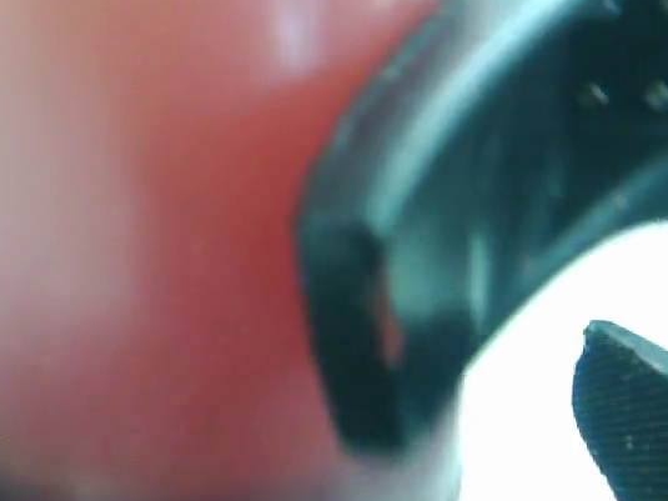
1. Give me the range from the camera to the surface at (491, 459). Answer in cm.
32.8 cm
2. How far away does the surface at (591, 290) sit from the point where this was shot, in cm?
50.0 cm
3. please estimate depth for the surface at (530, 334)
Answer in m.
0.432 m
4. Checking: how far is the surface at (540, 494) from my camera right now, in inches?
12.4 in
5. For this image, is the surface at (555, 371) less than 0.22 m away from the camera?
nope
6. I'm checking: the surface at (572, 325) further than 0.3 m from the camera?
yep
